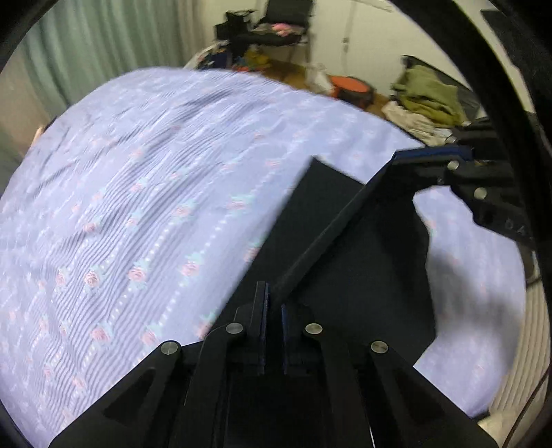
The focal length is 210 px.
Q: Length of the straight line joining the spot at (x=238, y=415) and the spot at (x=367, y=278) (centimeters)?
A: 18.7
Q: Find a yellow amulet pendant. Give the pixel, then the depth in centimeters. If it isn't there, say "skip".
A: skip
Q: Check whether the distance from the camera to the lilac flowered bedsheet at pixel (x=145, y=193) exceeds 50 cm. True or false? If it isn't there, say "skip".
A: false
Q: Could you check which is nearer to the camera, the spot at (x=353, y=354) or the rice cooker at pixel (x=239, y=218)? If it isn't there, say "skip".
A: skip
